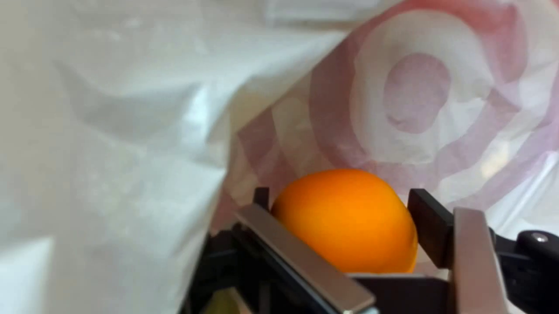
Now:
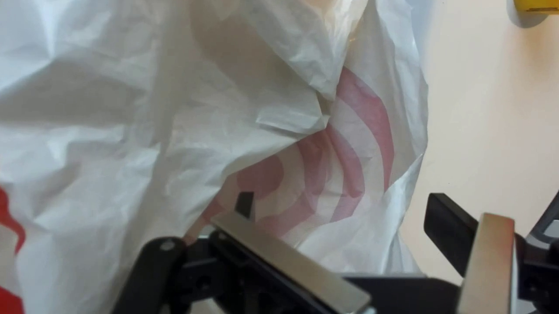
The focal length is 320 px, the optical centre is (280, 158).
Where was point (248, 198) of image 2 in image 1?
on the gripper
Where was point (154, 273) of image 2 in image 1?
on the gripper
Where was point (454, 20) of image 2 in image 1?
out of view
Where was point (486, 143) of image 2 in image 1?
out of view
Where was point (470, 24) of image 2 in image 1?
out of view
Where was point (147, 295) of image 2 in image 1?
on the gripper
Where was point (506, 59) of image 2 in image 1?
out of view
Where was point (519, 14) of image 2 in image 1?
out of view
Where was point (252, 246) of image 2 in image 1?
on the gripper
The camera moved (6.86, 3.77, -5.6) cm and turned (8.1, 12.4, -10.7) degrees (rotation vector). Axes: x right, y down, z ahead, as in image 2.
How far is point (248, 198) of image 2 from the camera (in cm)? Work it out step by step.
Same point in image 1: it moves with the camera, so can't triangulate
Estimated depth ≈ 14.5 cm
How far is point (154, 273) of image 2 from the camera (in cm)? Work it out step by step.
Same point in image 1: it moves with the camera, so can't triangulate
Estimated depth ≈ 8.8 cm
